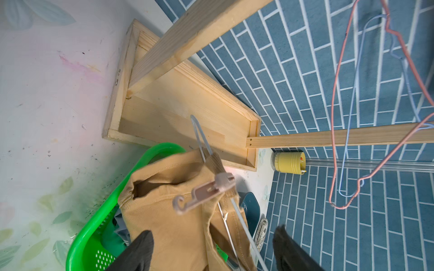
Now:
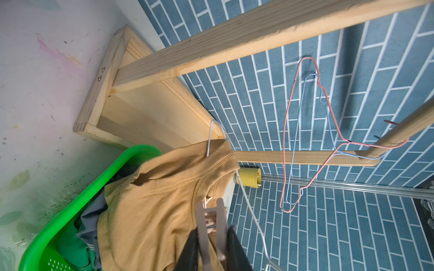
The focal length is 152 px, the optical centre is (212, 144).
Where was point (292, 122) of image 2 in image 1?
[346, 92]
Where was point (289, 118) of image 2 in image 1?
[341, 88]
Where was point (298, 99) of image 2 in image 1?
[354, 60]
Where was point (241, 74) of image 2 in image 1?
[270, 44]
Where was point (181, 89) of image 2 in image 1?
[201, 76]
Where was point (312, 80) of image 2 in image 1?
[377, 26]
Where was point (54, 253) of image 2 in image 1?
[100, 246]
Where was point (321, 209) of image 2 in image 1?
[394, 198]
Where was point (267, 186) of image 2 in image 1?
[314, 171]
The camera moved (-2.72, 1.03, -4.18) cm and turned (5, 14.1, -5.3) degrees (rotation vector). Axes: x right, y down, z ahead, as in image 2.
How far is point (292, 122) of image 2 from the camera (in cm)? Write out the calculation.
Match in image 1: (346, 92)
Lens distortion: small
Without the rotation = (346, 92) rotated by (-5, -14.1, 5.3) degrees = (291, 122)
Parallax in x = 291 - 292 = -1 px, too small to triangulate
Estimated depth ~ 60.3 cm
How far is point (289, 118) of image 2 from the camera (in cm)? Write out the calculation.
Match in image 1: (341, 88)
Lens distortion: small
Without the rotation = (341, 88) rotated by (-5, -14.1, 5.3) degrees = (288, 118)
Parallax in x = 288 - 289 = -1 px, too small to triangulate
Estimated depth ~ 59.3 cm
